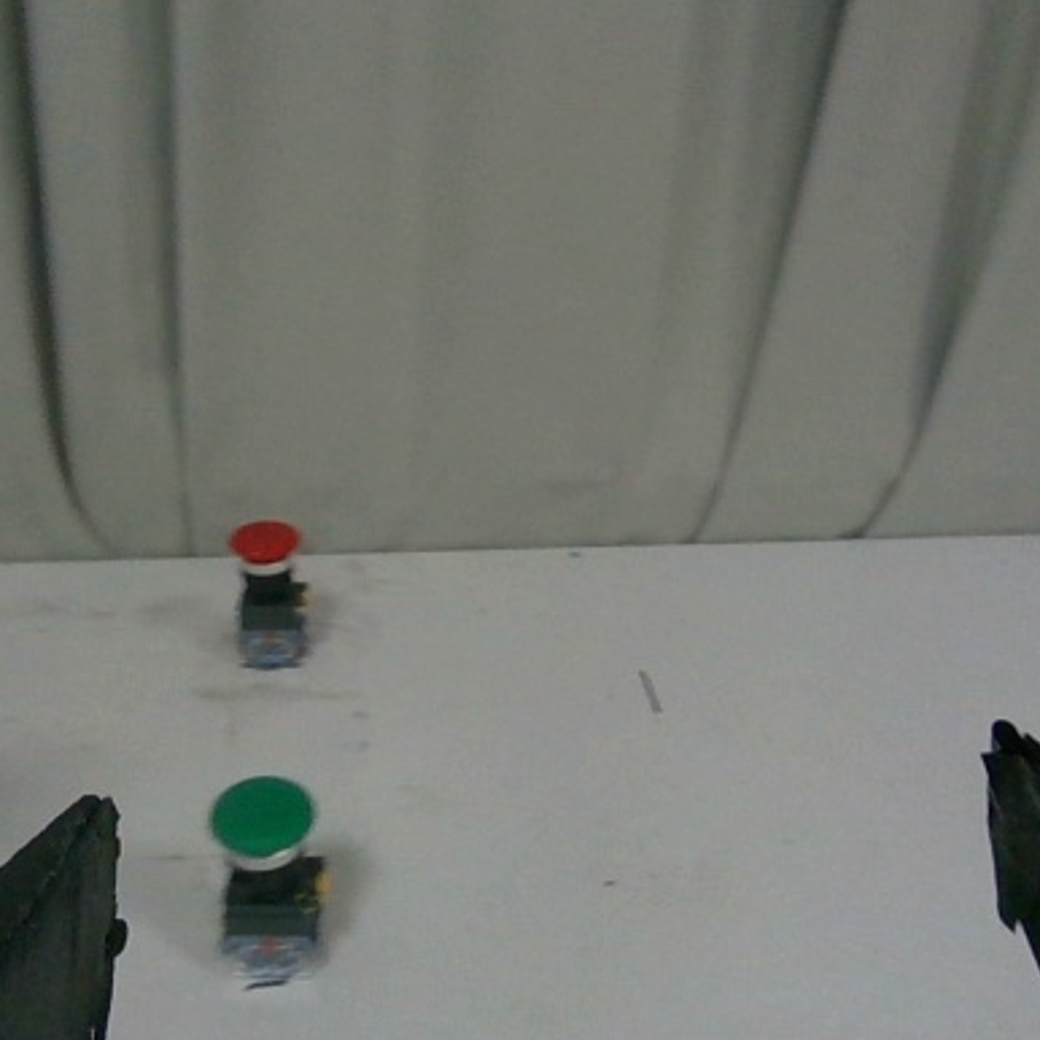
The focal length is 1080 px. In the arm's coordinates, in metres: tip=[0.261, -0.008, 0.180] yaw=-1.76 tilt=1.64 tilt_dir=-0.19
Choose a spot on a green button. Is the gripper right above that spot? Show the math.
Green button: pixel (265, 871)
Going straight down, the gripper lands: below the image
Error right in the image ≈ -0.065 m
Error up in the image ≈ 0.216 m
Image right, in the arm's axes = (cos(yaw), sin(yaw)) = (cos(-1.76), sin(-1.76)) = (-0.188, -0.982)
Image up, in the arm's axes = (-sin(yaw), cos(yaw)) = (0.982, -0.188)
Move = error right × image right + error up × image up = -0.065 × (-0.188, -0.982) + 0.216 × (0.982, -0.188) = (0.224, 0.023) m
New position = tip + move = (0.261, -0.008) + (0.224, 0.023) = (0.485, 0.015) m
Distance to move = √(0.224² + 0.023²) = 0.225 m
Lined up (within 0.02 m)? 0.225 ≥ 0.02, so no
